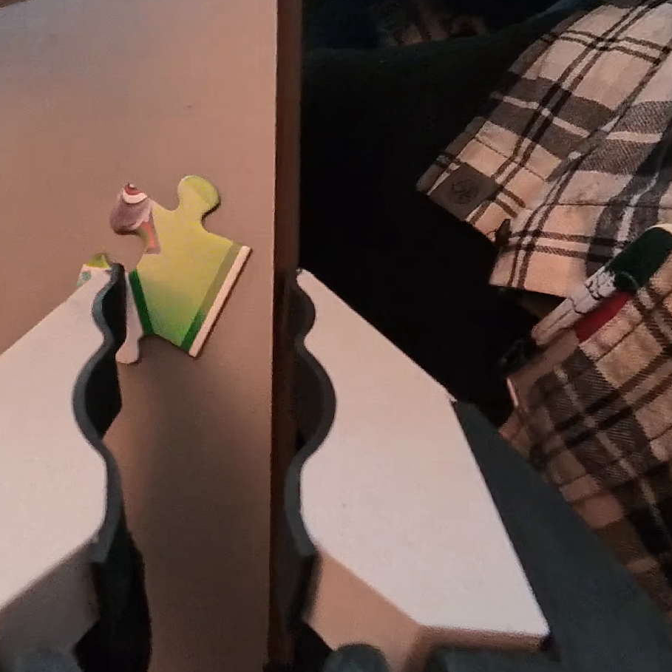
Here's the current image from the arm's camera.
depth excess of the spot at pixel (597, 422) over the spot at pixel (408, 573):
4.4 in
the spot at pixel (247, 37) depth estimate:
5.8 in
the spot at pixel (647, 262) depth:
6.7 in
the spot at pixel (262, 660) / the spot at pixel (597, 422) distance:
4.3 in
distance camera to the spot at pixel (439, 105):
10.9 in
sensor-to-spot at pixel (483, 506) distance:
3.2 in
